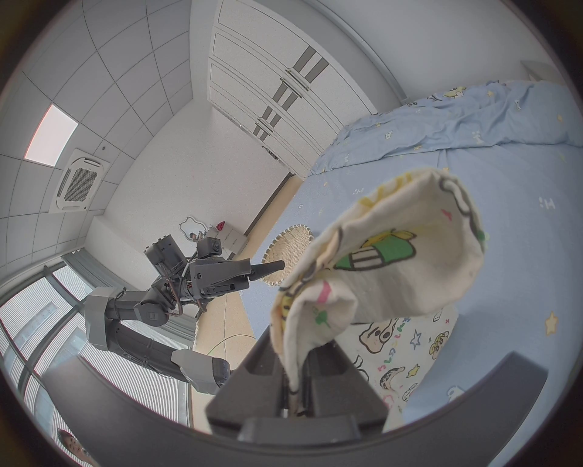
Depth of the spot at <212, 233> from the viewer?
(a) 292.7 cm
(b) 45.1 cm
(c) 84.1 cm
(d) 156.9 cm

a

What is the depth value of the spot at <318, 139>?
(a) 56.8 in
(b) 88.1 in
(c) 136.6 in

a

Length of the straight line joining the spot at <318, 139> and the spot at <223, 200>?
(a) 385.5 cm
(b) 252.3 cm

b

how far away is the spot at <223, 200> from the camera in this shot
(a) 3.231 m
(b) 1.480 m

a

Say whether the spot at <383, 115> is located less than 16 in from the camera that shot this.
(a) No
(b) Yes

a

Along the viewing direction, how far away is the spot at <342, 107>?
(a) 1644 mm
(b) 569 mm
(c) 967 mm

c

